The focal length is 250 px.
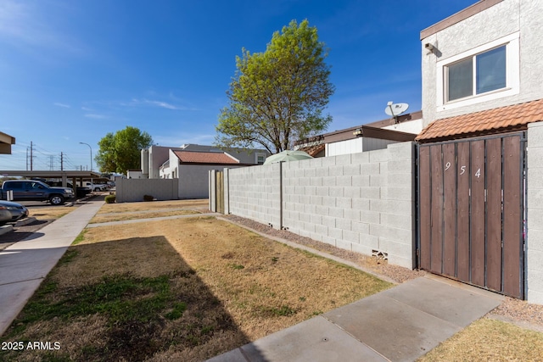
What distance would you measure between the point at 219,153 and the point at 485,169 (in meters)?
26.6

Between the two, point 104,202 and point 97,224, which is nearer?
point 97,224

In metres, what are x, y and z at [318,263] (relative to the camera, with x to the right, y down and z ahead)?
(0.95, 1.65, 5.01)

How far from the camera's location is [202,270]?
15.5 feet

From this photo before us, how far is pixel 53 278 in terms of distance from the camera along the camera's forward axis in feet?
14.5

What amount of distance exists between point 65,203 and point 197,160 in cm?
1096

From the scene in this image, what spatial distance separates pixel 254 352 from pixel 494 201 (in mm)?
3657

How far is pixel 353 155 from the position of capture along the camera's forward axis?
5609 millimetres

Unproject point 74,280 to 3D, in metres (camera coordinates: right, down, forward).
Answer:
(-3.41, 1.72, 4.31)

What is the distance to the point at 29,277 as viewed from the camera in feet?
14.6

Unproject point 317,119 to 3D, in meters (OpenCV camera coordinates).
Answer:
(2.88, -3.86, 15.56)

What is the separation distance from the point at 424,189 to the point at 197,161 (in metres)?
21.8

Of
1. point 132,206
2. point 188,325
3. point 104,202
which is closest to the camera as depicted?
point 188,325

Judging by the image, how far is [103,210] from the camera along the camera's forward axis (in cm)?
1501

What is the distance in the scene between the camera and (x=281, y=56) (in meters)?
14.1

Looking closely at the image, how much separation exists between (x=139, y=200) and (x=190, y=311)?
21081 millimetres

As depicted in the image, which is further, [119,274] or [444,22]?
[444,22]

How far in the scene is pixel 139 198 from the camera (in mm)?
21578

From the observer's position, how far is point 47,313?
319cm

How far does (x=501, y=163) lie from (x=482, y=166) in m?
0.22

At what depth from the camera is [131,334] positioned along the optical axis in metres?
2.72

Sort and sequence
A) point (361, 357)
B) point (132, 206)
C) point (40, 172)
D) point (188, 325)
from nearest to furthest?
point (361, 357), point (188, 325), point (132, 206), point (40, 172)

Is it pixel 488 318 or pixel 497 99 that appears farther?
pixel 497 99
